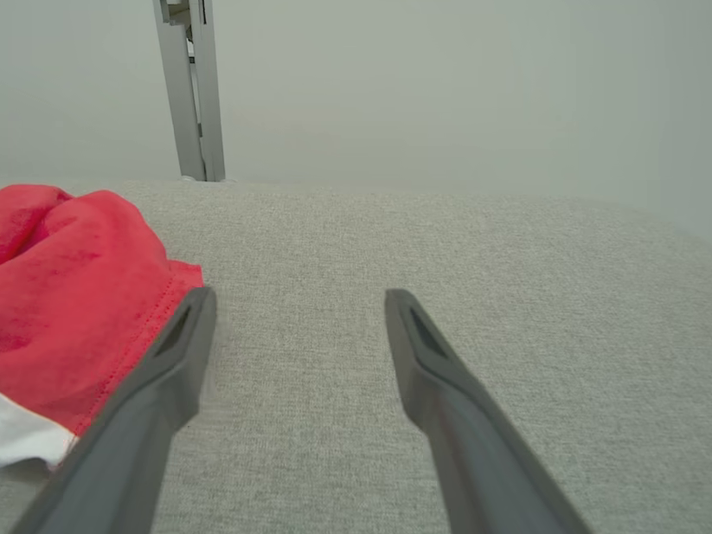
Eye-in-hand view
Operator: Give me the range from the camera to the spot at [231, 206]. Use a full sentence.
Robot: Seen from the camera, the spot at [231, 206] lies at a depth of 34.5 centimetres.
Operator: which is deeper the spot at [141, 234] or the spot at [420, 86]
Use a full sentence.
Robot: From the camera's viewpoint, the farther of the spot at [141, 234] and the spot at [420, 86] is the spot at [420, 86].
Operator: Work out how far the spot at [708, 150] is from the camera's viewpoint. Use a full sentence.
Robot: Along the camera's viewing axis, the spot at [708, 150] is 74.1 centimetres out.
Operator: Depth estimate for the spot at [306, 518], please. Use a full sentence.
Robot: From where the picture was taken, the spot at [306, 518] is about 15.8 centimetres away.
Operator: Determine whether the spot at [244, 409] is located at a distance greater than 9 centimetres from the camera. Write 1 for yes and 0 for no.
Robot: 1
